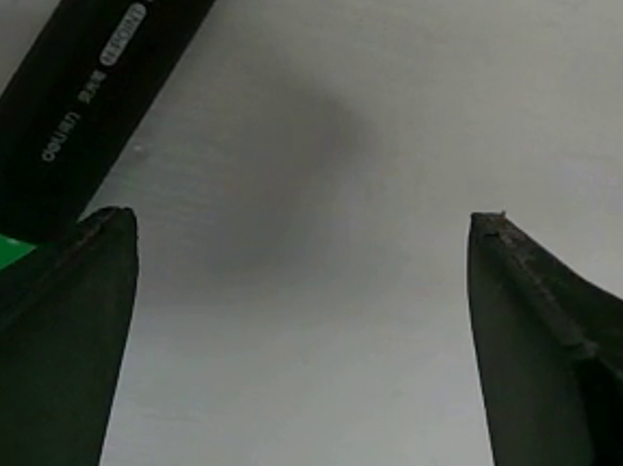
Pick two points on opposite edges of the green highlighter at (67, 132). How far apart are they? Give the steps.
Real size ≈ 2.5 cm
Edge pixels: (4, 93), (112, 161)
Size in the image = √((112 − 4)² + (161 − 93)²) = 128 px
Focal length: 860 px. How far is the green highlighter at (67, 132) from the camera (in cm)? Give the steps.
Distance from the camera = focal length × real size / size in the image = 860 × 2.5 / 128 = 16.8 cm
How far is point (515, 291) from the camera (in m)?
0.110
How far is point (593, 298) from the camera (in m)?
0.102
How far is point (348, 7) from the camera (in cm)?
18.1
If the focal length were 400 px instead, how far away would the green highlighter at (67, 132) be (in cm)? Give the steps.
Distance from the camera = focal length × real size / size in the image = 400 × 2.5 / 128 = 7.8 cm
